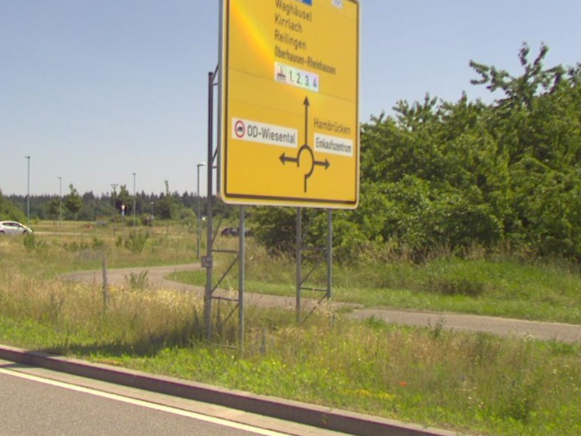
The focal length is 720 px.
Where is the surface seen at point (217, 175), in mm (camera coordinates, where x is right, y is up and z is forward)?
(-825, 457, 8033)

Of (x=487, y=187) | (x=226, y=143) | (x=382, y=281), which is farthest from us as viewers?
(x=487, y=187)

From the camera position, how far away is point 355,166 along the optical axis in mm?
10853

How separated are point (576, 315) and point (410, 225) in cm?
732

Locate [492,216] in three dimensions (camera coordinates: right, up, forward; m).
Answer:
(5.22, 0.05, 20.59)

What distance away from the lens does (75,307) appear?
35.9 feet

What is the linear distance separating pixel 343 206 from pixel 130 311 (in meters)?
3.55

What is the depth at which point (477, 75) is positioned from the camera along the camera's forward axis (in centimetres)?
2461

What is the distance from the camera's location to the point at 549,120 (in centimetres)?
2400

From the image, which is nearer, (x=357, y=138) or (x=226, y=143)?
(x=226, y=143)

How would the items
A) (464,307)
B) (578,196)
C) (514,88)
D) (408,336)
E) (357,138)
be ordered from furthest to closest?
(514,88), (578,196), (464,307), (408,336), (357,138)

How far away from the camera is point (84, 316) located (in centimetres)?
1064

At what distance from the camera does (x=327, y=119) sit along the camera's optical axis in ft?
33.4

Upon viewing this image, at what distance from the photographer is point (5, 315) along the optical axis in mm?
10700

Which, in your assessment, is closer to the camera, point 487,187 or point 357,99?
point 357,99

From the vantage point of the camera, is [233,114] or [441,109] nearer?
[233,114]

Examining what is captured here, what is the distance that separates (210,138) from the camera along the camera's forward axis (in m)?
8.82

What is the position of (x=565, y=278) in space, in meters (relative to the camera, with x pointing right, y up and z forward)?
(5.92, -1.27, 17.43)

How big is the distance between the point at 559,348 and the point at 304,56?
5.13m

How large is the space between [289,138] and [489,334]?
534 centimetres

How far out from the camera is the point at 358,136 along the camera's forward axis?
35.2 feet

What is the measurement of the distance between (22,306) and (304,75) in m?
5.84

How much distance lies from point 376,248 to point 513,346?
10804 mm
